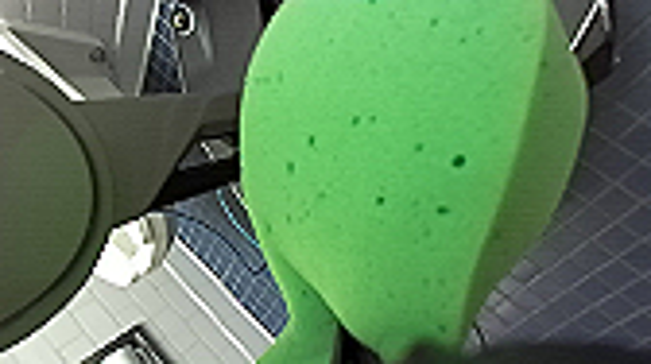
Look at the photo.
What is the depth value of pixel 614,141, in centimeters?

58 cm

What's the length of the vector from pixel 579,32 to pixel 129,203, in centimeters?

43 cm

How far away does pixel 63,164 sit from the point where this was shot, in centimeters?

15 cm

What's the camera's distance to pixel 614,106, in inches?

22 in

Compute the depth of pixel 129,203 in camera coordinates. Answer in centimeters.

21 cm

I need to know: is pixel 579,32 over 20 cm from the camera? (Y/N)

Y

